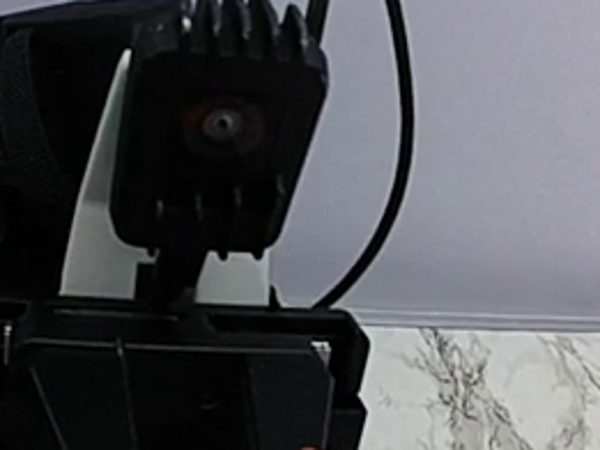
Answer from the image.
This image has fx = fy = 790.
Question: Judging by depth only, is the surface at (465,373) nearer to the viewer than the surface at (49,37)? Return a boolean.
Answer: False

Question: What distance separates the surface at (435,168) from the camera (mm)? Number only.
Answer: 690

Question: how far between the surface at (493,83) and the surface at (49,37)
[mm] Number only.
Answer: 499

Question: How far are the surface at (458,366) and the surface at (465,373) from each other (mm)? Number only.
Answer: 10

